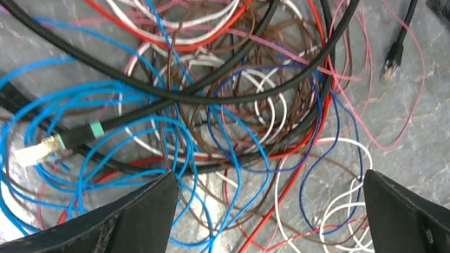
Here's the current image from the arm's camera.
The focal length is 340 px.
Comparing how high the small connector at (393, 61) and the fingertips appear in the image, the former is higher.
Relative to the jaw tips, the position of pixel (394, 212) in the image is lower.
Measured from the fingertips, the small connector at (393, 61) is 23.1 centimeters away.
